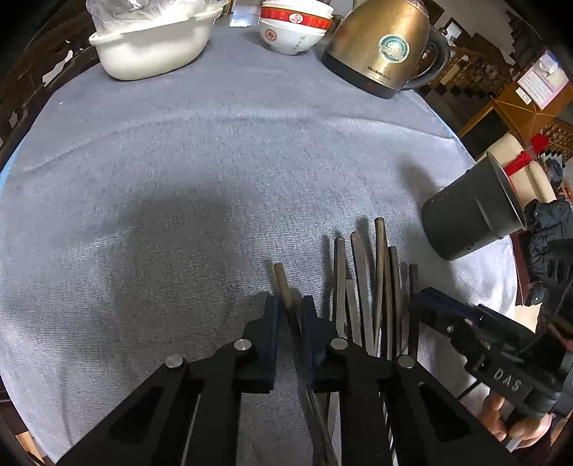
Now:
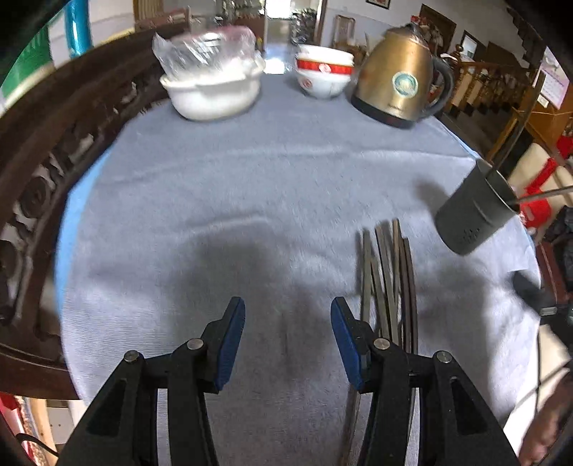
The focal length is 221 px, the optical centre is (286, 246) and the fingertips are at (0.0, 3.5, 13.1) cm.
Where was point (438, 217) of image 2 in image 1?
[426, 213]
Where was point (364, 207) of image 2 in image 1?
[335, 196]
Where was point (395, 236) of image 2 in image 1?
[379, 244]
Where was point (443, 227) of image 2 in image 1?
[430, 226]
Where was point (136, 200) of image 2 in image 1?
[40, 196]
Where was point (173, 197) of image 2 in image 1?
[79, 188]
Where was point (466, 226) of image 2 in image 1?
[463, 231]
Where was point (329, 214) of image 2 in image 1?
[285, 206]
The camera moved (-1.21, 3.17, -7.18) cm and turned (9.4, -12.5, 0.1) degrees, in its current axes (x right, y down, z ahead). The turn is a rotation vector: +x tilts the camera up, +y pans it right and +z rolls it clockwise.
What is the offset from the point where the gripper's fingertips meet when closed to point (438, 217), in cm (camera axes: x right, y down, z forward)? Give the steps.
In image 1: (426, 213)
Lens distortion: too large to triangulate
Depth by eye: about 22.8 cm
Right of the camera: about 19.3 cm
Down from the camera: about -3.6 cm
Offset = (right, down, depth) - fingertips = (19.3, -3.6, 22.8) - (0.0, 3.5, 13.1) = (19.3, -7.1, 9.7) cm
Between the fingers? no
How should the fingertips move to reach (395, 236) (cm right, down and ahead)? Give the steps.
In image 1: (379, 244)
Lens distortion: too large to triangulate
Depth by eye: about 20.7 cm
Right of the camera: about 11.2 cm
Down from the camera: about -1.0 cm
Offset = (right, down, depth) - fingertips = (11.2, -1.0, 20.7) - (0.0, 3.5, 13.1) = (11.2, -4.5, 7.6) cm
Between the fingers? no
